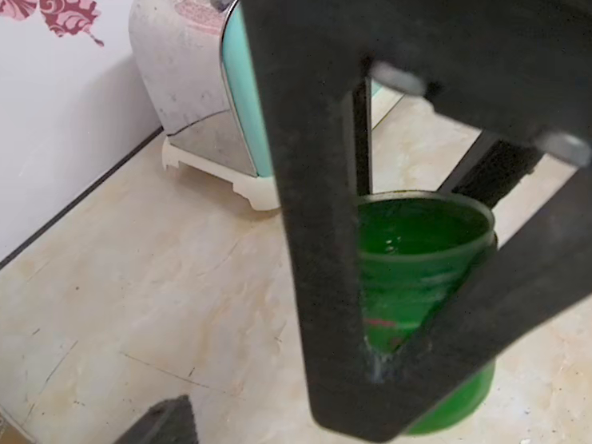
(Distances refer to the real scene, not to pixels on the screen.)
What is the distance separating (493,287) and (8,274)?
0.584m

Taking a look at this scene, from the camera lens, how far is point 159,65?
1.722ft

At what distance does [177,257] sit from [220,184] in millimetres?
97

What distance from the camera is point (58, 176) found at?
66.7 centimetres

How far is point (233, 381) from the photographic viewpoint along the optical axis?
0.423 meters

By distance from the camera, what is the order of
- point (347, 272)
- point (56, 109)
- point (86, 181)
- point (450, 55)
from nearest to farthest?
1. point (450, 55)
2. point (347, 272)
3. point (56, 109)
4. point (86, 181)

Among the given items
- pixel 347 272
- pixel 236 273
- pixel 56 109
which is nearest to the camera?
pixel 347 272

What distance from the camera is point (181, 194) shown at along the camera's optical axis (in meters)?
0.606

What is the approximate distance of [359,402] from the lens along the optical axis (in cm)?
9.4

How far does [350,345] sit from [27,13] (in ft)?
2.062

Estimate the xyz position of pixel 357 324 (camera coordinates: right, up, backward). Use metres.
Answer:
(0.010, -0.014, -0.083)

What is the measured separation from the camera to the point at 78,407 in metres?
0.448

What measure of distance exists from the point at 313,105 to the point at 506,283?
3.7 cm

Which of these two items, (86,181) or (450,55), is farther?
(86,181)

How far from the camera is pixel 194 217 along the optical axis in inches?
22.44

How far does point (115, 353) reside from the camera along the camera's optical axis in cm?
47.4

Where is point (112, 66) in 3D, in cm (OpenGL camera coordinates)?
(-21.4, 18.0, -68.9)

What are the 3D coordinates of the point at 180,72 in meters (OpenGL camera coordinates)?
(-0.099, 0.129, -0.502)

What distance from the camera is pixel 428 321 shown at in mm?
87

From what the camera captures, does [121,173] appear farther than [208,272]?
Yes

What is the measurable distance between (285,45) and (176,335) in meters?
0.430

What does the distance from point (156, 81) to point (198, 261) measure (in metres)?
0.168

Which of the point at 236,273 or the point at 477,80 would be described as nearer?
the point at 477,80
